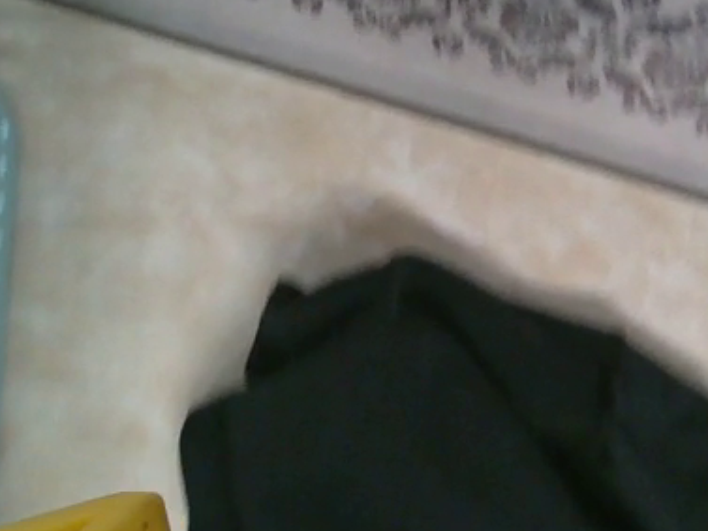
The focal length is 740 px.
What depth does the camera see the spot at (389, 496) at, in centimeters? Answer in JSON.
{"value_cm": 27.1}
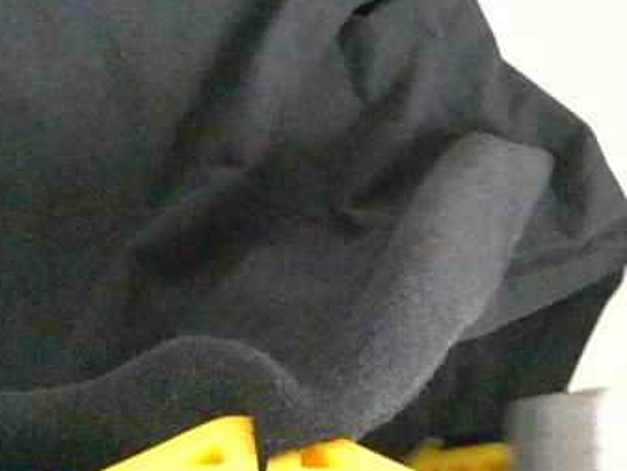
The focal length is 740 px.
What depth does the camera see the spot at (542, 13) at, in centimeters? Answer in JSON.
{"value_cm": 38.2}
